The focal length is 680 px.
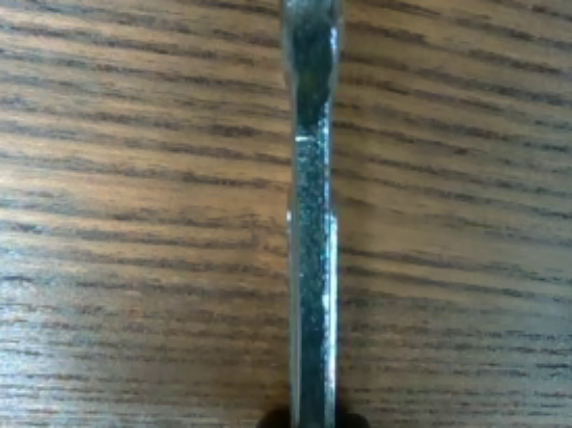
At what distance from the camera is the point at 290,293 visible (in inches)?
3.36

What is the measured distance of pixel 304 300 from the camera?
8.3cm

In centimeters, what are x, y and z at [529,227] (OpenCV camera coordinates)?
(3.2, 0.2, 8.6)

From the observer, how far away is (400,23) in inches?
2.93

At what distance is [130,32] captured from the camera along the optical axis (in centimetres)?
7.3

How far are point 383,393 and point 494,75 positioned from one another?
46 millimetres

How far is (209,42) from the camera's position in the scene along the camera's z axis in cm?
7.4

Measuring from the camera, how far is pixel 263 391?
0.306 ft

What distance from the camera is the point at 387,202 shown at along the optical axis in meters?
0.083

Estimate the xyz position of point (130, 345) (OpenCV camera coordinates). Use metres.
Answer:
(-0.020, 0.017, 0.089)

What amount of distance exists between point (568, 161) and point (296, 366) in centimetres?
4.3

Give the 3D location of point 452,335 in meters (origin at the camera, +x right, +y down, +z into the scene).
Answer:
(0.023, 0.017, 0.092)

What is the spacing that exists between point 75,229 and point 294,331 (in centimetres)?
2.9

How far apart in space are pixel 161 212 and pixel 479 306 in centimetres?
4.4

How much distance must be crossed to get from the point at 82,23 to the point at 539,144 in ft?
0.180

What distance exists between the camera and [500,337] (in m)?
0.092

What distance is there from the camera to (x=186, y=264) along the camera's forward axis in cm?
8.5
